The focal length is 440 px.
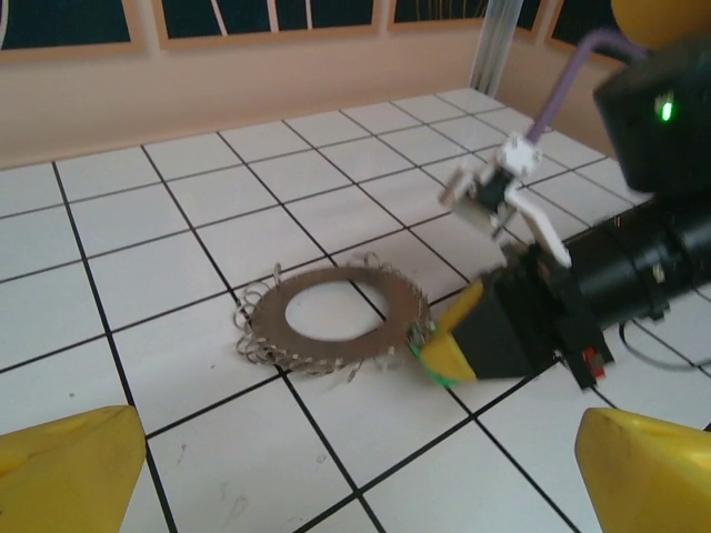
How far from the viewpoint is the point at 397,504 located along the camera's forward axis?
264 mm

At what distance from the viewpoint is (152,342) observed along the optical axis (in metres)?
0.336

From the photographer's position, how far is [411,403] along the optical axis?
1.038ft

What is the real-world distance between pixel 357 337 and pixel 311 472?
114 millimetres

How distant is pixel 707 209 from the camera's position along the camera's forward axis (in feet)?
0.733

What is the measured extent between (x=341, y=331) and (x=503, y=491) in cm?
16.2

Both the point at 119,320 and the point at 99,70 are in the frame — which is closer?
the point at 119,320

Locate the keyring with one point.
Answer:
[340, 322]

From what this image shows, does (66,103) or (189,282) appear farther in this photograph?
(66,103)

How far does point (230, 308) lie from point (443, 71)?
649 millimetres

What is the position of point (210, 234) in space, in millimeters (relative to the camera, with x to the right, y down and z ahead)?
(-143, -34, 439)

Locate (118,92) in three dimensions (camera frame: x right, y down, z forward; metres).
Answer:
(-0.291, -0.218, 0.539)

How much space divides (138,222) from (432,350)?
13.04 inches

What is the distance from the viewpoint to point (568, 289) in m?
0.217

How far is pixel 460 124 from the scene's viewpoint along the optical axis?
0.698 metres

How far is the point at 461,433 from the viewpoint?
30.2 centimetres

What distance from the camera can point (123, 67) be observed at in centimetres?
52.8

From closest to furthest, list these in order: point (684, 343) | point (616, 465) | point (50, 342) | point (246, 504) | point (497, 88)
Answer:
point (616, 465) → point (246, 504) → point (50, 342) → point (684, 343) → point (497, 88)
